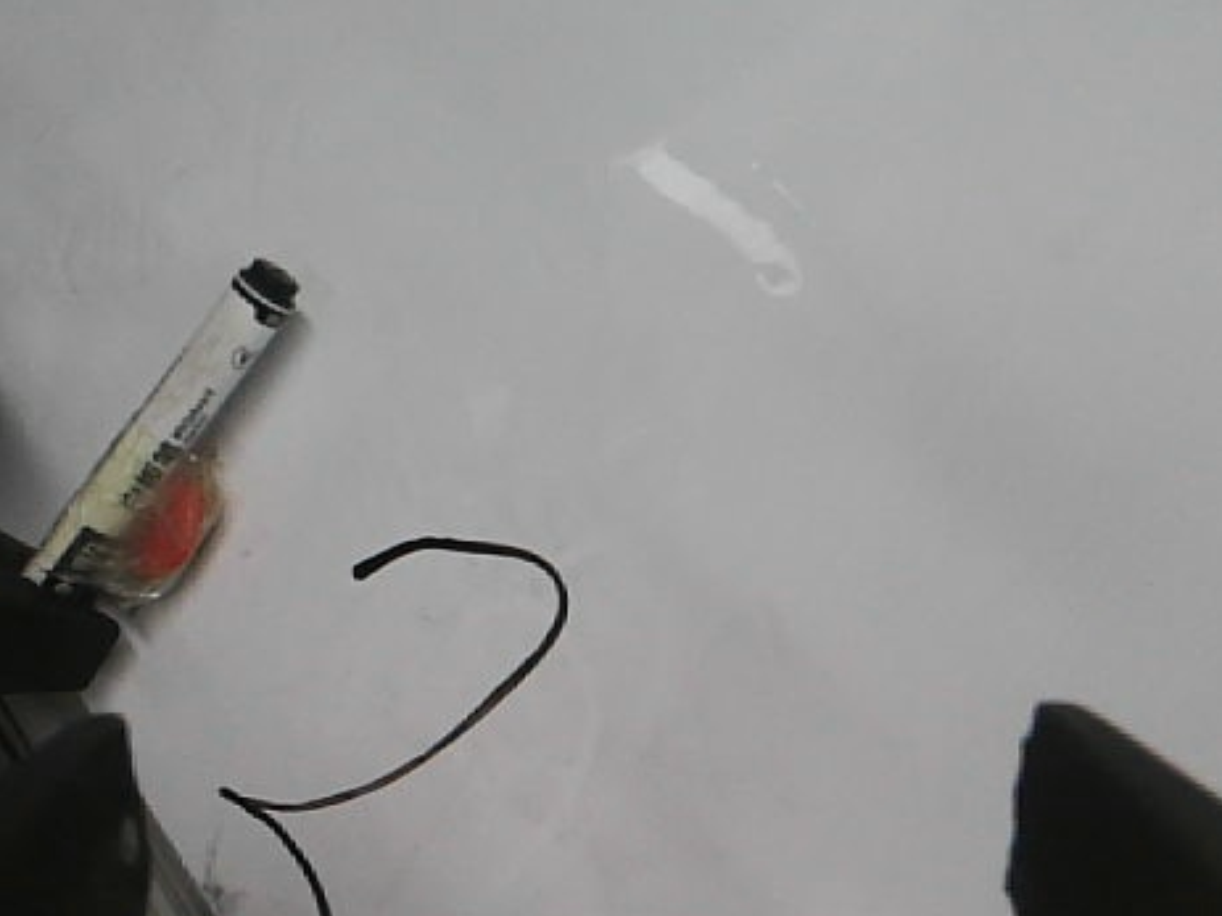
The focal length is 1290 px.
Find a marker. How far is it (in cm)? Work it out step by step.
Location: (175, 442)
Edge pixels: (72, 585), (283, 269)
Size in the image = sqrt((283 - 72)^2 + (585 - 269)^2) = 380 px
True size ≈ 9.6 cm
Distance from the camera = focal length * true size / size in the image = 1290 * 9.6 / 380 = 32.6 cm
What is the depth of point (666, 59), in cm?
29.0
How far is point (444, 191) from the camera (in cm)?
31.9
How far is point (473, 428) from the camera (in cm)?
30.6
